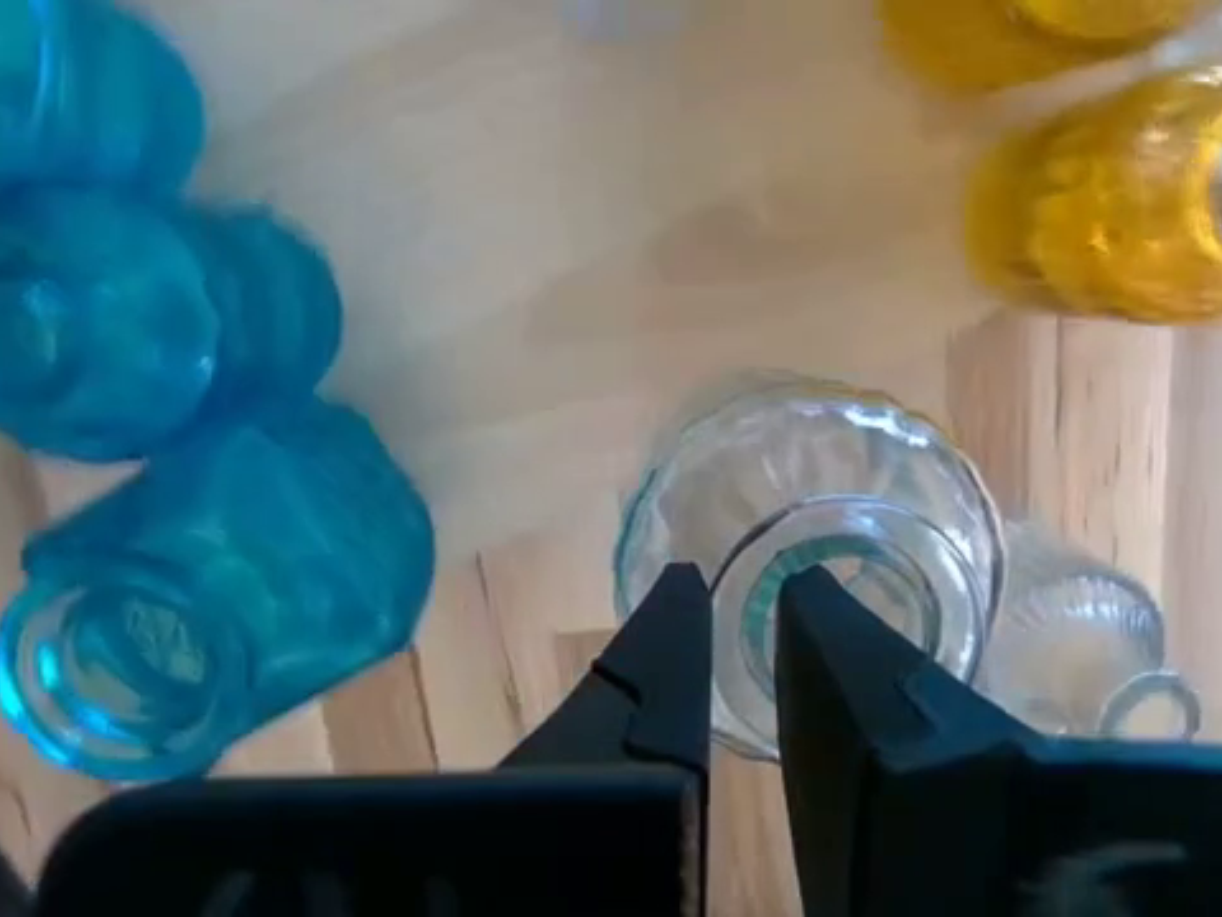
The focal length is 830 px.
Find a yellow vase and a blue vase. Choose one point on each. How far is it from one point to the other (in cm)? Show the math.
Yellow vase: pixel (1151, 207), depth ~ 18.0 cm
Blue vase: pixel (126, 317), depth ~ 17.8 cm
Difference across the image ~ 22.5 cm
Depth difference = 18.0 - 17.8 = 0.2 cm
Distance = sqrt(difference across the image**2 + depth difference**2) = sqrt(22.5**2 + 0.2**2) = 22.5 cm
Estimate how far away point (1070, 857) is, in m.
0.036
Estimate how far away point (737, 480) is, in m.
0.119
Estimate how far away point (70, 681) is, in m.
0.154
